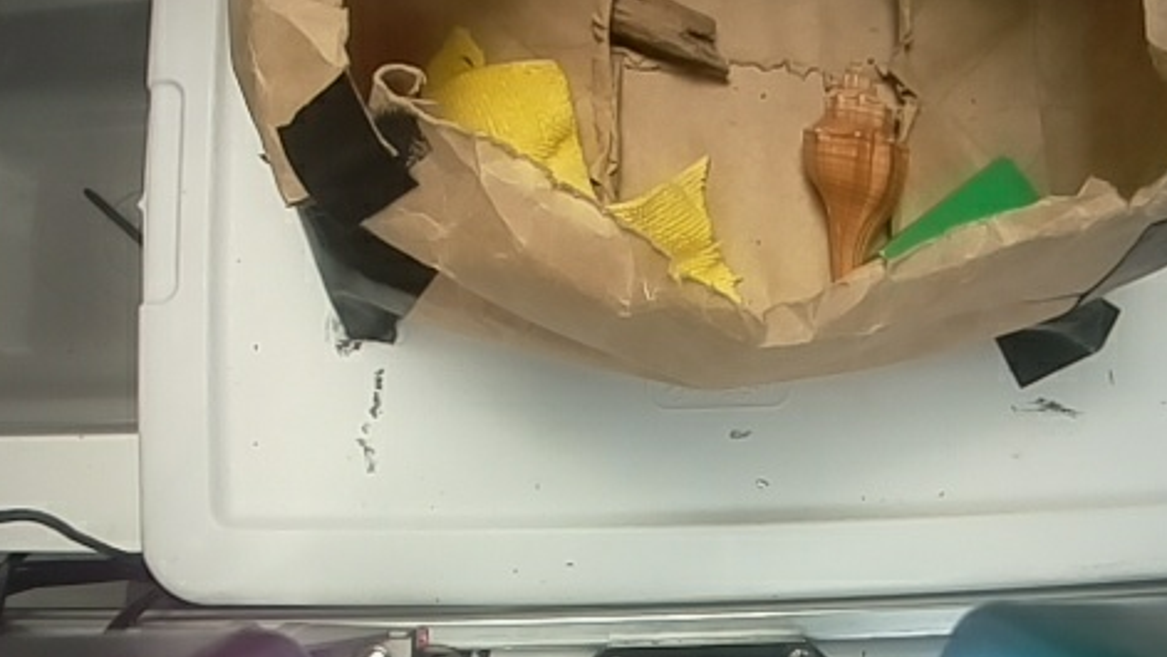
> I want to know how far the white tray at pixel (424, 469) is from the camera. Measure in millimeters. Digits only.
288
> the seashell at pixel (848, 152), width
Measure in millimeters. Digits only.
32
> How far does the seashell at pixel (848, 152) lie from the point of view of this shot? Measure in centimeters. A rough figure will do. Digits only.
28
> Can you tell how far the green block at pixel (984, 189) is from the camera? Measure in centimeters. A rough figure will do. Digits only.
28
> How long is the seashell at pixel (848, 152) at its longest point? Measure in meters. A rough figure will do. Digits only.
0.06
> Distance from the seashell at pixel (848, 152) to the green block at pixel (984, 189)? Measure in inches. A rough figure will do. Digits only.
2
